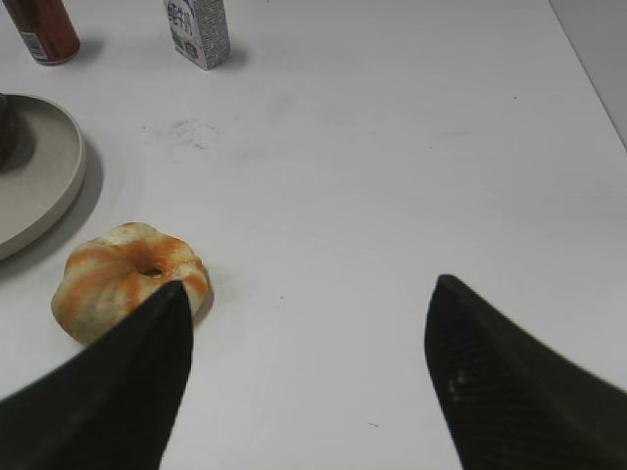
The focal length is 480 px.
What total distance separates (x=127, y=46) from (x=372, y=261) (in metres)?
0.410

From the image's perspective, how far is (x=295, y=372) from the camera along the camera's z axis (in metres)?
0.342

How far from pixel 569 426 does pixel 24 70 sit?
0.647m

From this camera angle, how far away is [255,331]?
1.186ft

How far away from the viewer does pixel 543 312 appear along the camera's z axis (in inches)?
14.44

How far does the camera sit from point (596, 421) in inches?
2.49

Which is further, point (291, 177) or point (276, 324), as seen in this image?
point (291, 177)

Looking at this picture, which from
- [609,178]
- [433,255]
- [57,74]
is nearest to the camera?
[433,255]

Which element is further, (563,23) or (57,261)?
(563,23)

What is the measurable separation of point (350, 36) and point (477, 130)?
0.207 meters

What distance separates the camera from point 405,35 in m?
0.588

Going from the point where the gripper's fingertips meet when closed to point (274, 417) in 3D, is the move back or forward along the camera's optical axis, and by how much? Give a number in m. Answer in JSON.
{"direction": "forward", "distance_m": 0.203}

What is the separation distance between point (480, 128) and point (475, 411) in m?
0.438

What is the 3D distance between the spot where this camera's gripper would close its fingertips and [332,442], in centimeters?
22.8

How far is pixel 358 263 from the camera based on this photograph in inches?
15.59

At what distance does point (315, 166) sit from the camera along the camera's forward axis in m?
0.462

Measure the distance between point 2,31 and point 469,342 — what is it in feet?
2.335

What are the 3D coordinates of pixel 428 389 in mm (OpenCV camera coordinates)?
(78, 119, 334)

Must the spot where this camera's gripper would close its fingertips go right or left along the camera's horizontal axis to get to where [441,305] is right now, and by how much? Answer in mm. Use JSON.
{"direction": "right", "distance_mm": 29}

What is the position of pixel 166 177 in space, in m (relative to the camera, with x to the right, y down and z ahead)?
(-0.142, -0.037, 0.457)

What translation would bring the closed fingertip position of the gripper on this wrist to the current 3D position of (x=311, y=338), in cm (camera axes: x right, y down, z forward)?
(-0.2, 6.5, 23.6)

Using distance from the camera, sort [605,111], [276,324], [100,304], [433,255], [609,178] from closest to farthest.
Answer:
1. [100,304]
2. [276,324]
3. [433,255]
4. [609,178]
5. [605,111]

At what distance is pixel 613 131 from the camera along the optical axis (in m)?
0.483

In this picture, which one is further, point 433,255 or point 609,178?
point 609,178

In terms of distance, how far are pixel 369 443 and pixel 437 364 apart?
0.229m

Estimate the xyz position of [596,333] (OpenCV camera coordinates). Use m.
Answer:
(0.206, 0.086, 0.356)

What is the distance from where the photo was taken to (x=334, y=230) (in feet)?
1.365
